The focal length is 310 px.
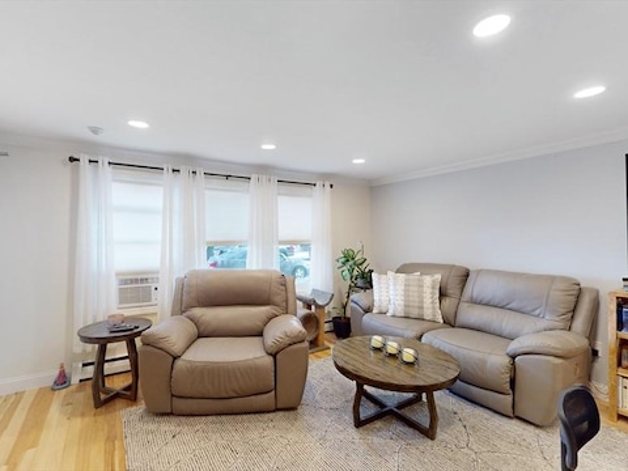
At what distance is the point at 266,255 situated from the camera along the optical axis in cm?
394

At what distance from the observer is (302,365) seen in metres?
2.42

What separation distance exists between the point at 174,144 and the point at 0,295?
2017 mm

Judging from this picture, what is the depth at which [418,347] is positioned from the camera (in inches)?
103

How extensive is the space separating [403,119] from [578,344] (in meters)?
2.12

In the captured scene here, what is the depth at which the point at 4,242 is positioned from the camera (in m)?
2.55

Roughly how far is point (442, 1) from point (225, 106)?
4.59 feet

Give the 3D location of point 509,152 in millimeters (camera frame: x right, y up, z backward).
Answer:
(2010, 866, -3415)

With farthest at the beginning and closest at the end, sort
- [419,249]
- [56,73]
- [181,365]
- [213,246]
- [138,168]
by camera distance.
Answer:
[419,249] → [213,246] → [138,168] → [181,365] → [56,73]

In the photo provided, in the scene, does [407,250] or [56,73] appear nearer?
[56,73]

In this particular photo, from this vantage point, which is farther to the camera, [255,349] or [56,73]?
[255,349]

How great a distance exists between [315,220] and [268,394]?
8.20 ft

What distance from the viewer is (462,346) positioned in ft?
9.00

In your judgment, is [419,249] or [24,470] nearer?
[24,470]

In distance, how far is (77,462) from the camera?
181 cm

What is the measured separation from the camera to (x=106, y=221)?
2.92m

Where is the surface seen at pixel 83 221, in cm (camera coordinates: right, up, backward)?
(-220, 13, -280)

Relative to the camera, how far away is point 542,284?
302 centimetres

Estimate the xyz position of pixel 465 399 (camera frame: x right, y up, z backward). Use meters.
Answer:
(1.26, -1.38, -2.74)

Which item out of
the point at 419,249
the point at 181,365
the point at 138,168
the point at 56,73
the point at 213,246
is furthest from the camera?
the point at 419,249

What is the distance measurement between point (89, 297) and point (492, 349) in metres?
3.60

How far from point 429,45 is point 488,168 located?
2.62 metres

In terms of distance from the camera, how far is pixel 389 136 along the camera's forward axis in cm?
285
